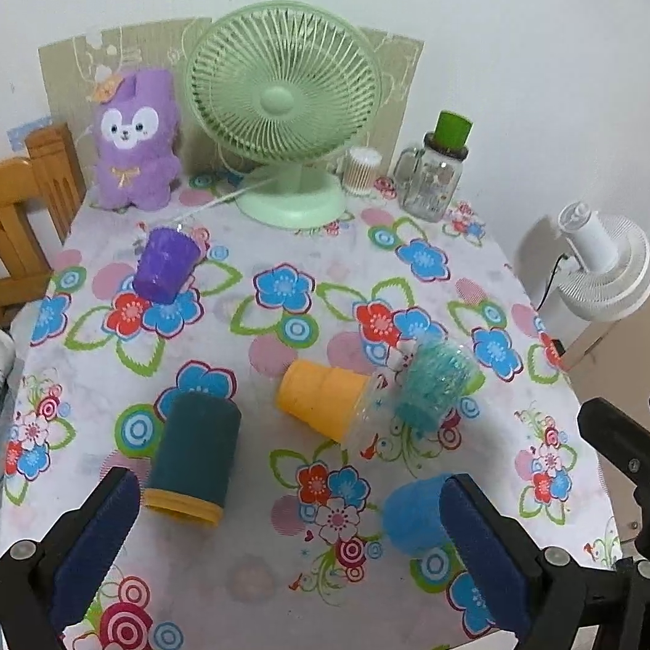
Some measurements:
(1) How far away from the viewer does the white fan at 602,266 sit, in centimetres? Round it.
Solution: Roughly 61 cm from the viewpoint.
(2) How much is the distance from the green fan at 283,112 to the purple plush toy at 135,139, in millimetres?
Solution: Best guess: 241 mm.
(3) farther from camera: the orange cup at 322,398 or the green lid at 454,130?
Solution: The green lid, it's more distant.
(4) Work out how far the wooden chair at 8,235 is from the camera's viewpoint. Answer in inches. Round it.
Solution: Its depth is about 22 in.
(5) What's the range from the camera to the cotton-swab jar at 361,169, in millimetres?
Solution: Roughly 551 mm from the viewpoint.
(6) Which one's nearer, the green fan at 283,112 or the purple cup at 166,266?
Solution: The green fan, it seems.
